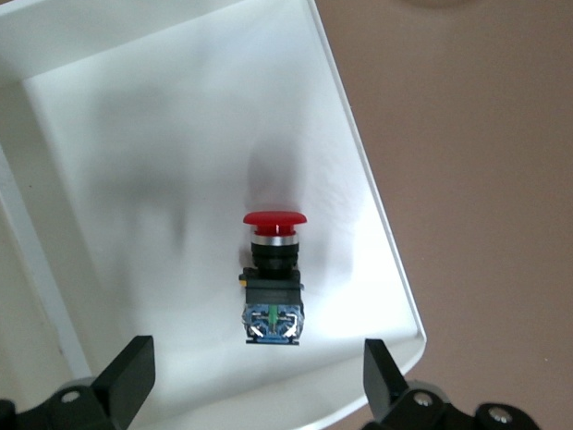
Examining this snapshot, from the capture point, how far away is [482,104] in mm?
370

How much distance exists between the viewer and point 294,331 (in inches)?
8.47

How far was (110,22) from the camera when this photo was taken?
0.703 feet

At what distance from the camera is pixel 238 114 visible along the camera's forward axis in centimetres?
23.7

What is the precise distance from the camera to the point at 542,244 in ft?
1.215

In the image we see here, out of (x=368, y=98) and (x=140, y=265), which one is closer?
(x=140, y=265)

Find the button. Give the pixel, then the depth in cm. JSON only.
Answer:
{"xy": [274, 276], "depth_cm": 21.3}

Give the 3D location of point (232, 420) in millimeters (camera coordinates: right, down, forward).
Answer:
(-33, 125, 216)

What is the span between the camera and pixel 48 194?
9.31 inches

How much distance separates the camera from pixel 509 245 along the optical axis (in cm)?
37.2

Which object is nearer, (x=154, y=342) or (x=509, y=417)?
(x=509, y=417)

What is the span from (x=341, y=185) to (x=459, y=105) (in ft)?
0.721

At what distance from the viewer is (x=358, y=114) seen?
37.6 cm

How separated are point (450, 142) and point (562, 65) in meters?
0.137

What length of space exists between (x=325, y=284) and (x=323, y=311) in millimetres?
18

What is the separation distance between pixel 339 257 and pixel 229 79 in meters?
0.138

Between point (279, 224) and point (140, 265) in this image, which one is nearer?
point (279, 224)

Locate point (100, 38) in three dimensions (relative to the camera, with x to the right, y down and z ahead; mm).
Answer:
(-117, -111, 224)
